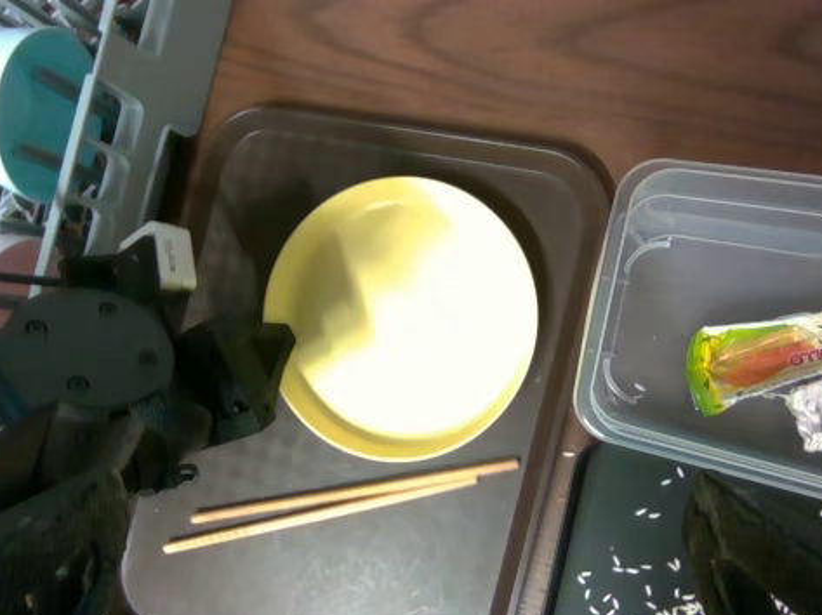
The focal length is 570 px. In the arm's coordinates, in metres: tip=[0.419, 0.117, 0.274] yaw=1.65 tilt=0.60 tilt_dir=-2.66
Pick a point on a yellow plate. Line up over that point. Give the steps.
Yellow plate: at (400, 284)
Spot straight below the gripper: (514, 416)
Offset right in the picture: about -0.075 m
Offset up in the picture: about 0.088 m
Picture right, in the arm's axes = (cos(yaw), sin(yaw)) = (cos(1.65), sin(1.65)) = (-0.079, 0.997)
Picture up, in the arm's axes = (-sin(yaw), cos(yaw)) = (-0.997, -0.079)
Move = offset right * picture right + offset up * picture up = -0.075 * (-0.079, 0.997) + 0.088 * (-0.997, -0.079) = (-0.082, -0.082) m
Target = tip + move = (0.419, 0.117) + (-0.082, -0.082) = (0.337, 0.035) m
Length of the move = sqrt((-0.082)^2 + (-0.082)^2) = 0.116 m
Lined up before moving (within 0.02 m)? 0.116 >= 0.02, so no
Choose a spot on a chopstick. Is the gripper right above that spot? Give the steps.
Chopstick: at (393, 485)
Spot straight below the gripper: (514, 416)
Offset right in the picture: about -0.081 m
Offset up in the picture: about -0.048 m
Picture right, in the arm's axes = (cos(yaw), sin(yaw)) = (cos(1.65), sin(1.65)) = (-0.079, 0.997)
Picture up, in the arm's axes = (-sin(yaw), cos(yaw)) = (-0.997, -0.079)
Move = offset right * picture right + offset up * picture up = -0.081 * (-0.079, 0.997) + (-0.048) * (-0.997, -0.079) = (0.054, -0.077) m
Target = tip + move = (0.419, 0.117) + (0.054, -0.077) = (0.473, 0.040) m
Length of the move = sqrt(0.054^2 + (-0.077)^2) = 0.094 m
Lined up (within 0.02 m)? 0.094 >= 0.02, so no
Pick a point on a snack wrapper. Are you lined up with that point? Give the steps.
Snack wrapper: at (748, 357)
Spot straight below the gripper: (514, 416)
Offset right in the picture: about 0.128 m
Offset up in the picture: about 0.036 m
Picture right, in the arm's axes = (cos(yaw), sin(yaw)) = (cos(1.65), sin(1.65)) = (-0.079, 0.997)
Picture up, in the arm's axes = (-sin(yaw), cos(yaw)) = (-0.997, -0.079)
Move = offset right * picture right + offset up * picture up = 0.128 * (-0.079, 0.997) + 0.036 * (-0.997, -0.079) = (-0.046, 0.125) m
Target = tip + move = (0.419, 0.117) + (-0.046, 0.125) = (0.373, 0.242) m
Length of the move = sqrt((-0.046)^2 + 0.125^2) = 0.133 m
Lined up (within 0.02 m)? 0.133 >= 0.02, so no
